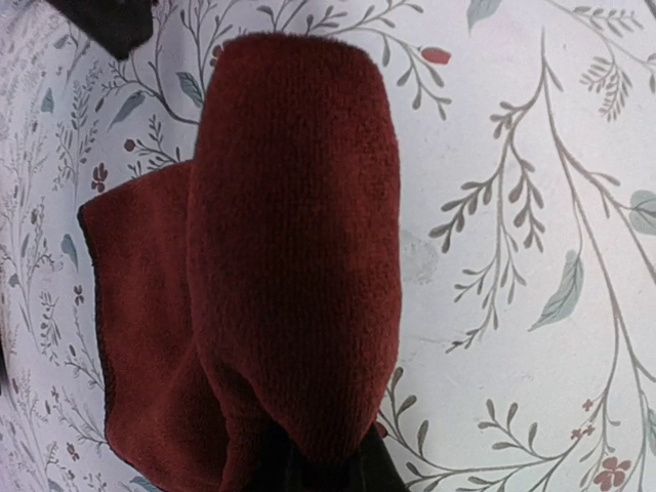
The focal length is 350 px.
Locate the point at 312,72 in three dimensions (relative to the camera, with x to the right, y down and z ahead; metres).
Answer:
(-0.003, -0.034, 0.064)

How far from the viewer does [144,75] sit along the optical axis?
15.5 cm

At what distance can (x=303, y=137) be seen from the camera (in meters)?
0.06

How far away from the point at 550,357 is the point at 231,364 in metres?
0.10

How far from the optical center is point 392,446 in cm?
10.7

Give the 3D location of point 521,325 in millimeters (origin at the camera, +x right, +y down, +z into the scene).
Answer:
(61, 26, 95)

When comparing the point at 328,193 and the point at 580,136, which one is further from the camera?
the point at 580,136

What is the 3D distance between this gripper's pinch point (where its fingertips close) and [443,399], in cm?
3.9

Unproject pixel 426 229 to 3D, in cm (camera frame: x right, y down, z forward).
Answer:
(3.2, -0.4, 10.7)

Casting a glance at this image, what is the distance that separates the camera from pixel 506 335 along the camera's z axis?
0.10 metres

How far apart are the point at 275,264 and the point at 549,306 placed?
8.6 cm

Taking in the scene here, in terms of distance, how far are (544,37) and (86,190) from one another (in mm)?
231

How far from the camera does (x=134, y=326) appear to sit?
0.438ft

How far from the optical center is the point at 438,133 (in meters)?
0.11

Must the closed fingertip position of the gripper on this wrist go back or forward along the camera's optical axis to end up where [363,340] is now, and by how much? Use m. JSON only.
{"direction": "back", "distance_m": 0.027}

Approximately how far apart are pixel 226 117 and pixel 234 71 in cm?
1.0

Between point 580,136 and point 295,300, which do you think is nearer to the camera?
point 295,300

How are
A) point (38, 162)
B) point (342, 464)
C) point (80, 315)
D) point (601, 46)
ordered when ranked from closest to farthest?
1. point (342, 464)
2. point (601, 46)
3. point (80, 315)
4. point (38, 162)

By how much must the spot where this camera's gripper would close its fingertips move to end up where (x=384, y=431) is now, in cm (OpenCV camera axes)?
(2.0, 1.4, 1.4)

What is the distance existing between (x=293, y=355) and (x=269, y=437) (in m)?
0.03

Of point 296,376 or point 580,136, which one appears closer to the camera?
point 296,376

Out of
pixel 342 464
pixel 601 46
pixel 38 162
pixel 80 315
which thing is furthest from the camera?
pixel 38 162

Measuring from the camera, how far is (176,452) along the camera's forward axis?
0.11 m

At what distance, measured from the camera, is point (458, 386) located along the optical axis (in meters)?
0.10

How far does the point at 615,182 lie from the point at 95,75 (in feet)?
0.89

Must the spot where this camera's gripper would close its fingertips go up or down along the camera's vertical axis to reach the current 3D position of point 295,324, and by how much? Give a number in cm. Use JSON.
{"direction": "up", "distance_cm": 3.6}

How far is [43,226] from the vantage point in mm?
185
